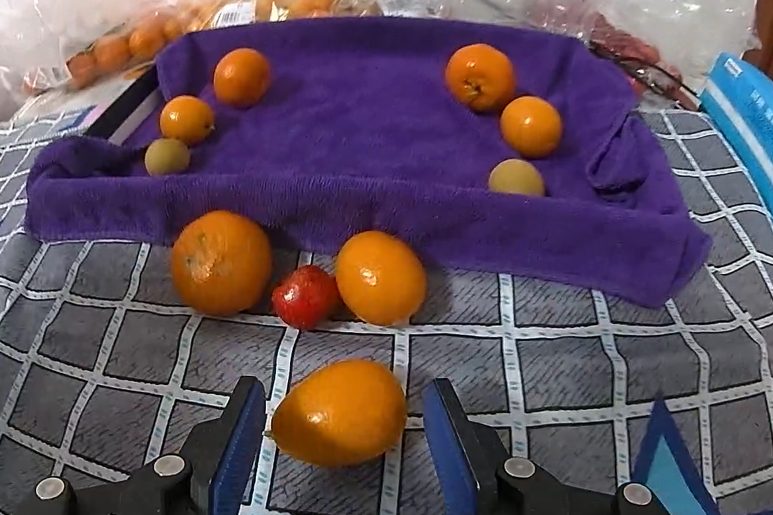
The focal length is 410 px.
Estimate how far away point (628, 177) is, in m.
0.161
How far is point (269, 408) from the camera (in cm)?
13.9
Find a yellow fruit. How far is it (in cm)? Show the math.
Position in the image: (345, 412)
Edge pixels: (275, 442), (403, 391)
Size in pixels = √((403 - 275)² + (442 - 391)²) = 138 px
Physical size ≈ 4.1 cm
Distance = focal length · physical size / size in pixels = 410 · 4.1 / 138 = 12.2 cm
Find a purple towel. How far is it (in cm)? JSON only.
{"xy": [356, 140], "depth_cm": 22.1}
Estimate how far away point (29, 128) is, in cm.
30.8
